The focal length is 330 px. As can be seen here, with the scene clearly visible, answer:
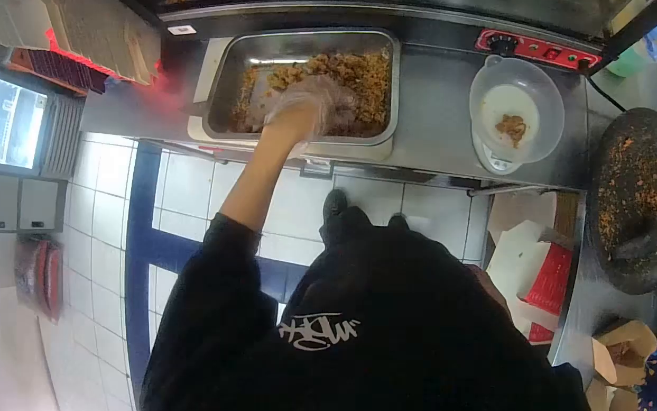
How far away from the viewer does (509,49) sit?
1.389 ft

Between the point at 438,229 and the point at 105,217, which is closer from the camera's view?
the point at 438,229

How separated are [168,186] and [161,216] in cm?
16.1

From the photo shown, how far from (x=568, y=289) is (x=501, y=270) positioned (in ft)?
1.281

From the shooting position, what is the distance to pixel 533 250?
85.5cm

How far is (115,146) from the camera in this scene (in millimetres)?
1556

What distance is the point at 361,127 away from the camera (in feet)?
1.624

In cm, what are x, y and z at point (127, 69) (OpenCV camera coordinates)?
(-36.8, -23.1, 46.8)

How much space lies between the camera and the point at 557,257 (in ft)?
2.359

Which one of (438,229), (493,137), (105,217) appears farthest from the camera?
(105,217)

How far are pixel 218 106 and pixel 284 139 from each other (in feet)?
0.596

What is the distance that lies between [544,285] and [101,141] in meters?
2.139

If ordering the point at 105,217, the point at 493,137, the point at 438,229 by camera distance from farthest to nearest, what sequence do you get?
the point at 105,217 > the point at 438,229 > the point at 493,137

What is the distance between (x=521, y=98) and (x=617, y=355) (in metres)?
0.546

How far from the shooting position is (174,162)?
152.9cm

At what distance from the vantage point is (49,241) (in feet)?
5.441

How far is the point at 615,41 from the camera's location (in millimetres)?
330

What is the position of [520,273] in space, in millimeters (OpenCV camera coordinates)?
(576, 223, 855)

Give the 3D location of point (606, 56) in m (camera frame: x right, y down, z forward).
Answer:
(0.468, -0.233, 0.353)

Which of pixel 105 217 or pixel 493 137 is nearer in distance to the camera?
pixel 493 137

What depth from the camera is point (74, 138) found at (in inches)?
61.18

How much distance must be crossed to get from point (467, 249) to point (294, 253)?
799 millimetres
